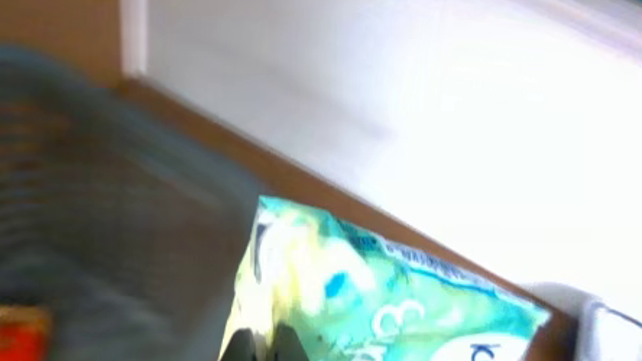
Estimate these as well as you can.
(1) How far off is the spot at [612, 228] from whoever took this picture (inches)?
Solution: 24.4 in
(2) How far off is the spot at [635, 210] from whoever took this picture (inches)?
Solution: 23.3 in
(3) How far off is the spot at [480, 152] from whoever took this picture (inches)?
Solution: 24.9 in
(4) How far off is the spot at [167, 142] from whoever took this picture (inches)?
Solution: 13.8 in
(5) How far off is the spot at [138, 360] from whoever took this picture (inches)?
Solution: 18.1 in
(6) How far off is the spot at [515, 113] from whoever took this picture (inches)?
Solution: 22.9 in
